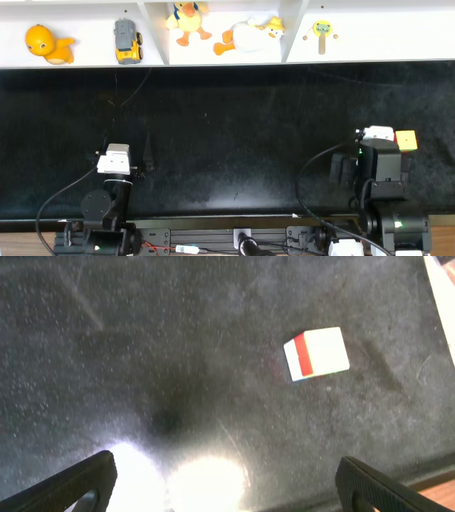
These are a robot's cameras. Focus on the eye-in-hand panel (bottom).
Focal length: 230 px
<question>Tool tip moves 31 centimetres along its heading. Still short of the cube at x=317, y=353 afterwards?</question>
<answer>No.</answer>
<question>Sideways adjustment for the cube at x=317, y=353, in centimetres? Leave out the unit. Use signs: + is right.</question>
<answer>10.3</answer>
